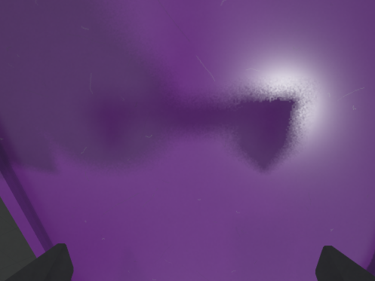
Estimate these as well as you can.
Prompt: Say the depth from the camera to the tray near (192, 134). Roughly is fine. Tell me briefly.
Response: I'd say 14 cm.

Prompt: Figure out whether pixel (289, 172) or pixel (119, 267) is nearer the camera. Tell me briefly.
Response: Pretty sure it's pixel (289, 172).

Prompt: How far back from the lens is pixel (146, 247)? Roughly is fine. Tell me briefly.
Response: It's roughly 18 cm from the lens.

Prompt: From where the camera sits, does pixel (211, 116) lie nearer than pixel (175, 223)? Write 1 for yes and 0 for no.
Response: 1

